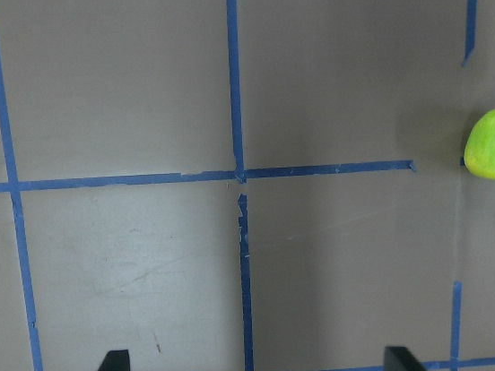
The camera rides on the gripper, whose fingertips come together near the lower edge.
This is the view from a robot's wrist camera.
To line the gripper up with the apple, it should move 10 in right and 3 in up.
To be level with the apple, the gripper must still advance 10 in.
